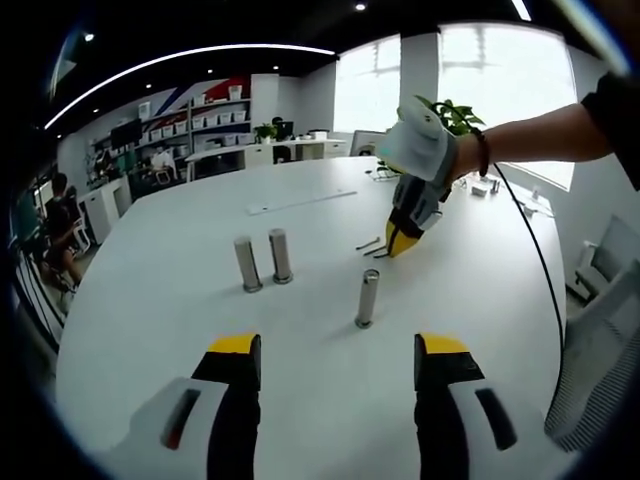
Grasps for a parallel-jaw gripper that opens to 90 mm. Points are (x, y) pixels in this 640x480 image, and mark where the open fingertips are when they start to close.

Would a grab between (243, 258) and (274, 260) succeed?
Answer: No

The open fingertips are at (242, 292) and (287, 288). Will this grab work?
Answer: No

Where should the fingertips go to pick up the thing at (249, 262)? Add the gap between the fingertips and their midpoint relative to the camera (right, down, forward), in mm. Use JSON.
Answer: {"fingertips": [[231, 262], [262, 265]], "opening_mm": 40, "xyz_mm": [-98, 23, 226]}

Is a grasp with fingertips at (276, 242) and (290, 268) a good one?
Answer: Yes

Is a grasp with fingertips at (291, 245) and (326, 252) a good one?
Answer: No

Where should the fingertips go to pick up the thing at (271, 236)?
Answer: [[263, 252], [296, 259]]

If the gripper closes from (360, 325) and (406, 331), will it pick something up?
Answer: No

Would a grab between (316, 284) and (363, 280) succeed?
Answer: No

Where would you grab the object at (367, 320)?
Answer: [[357, 280], [378, 323]]

